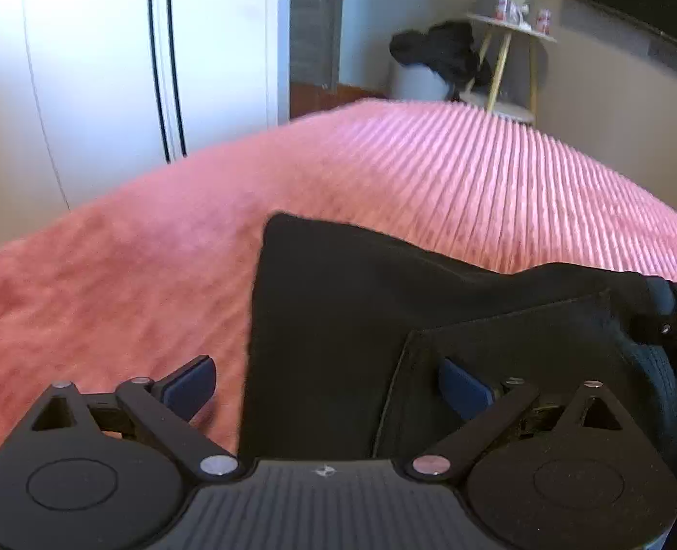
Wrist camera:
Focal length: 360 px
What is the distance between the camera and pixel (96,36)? 683 millimetres
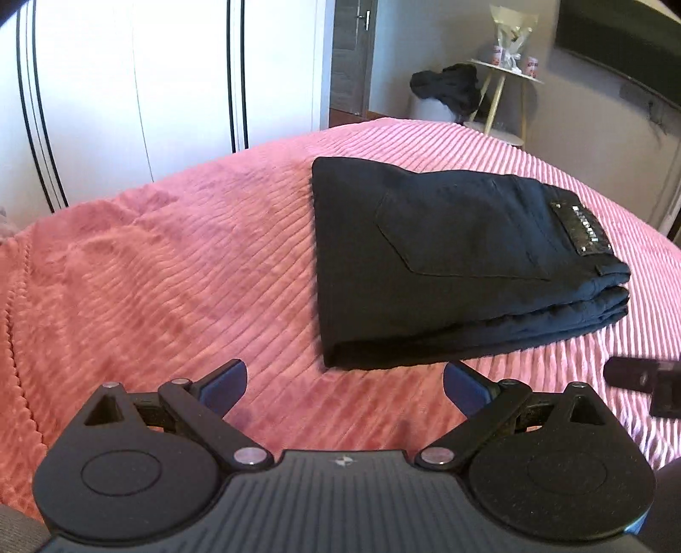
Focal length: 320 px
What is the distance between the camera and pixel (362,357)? 212 millimetres
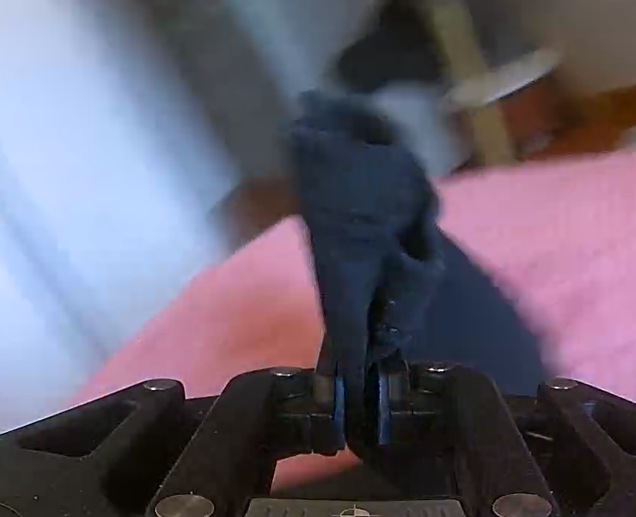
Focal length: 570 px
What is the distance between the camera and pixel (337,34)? 2514 millimetres
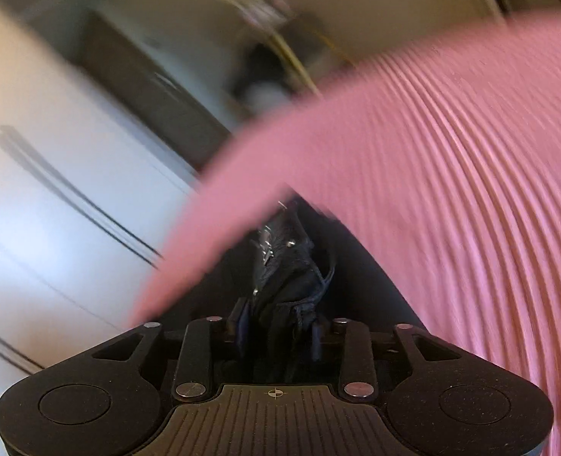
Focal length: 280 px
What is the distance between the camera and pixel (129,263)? 1286 millimetres
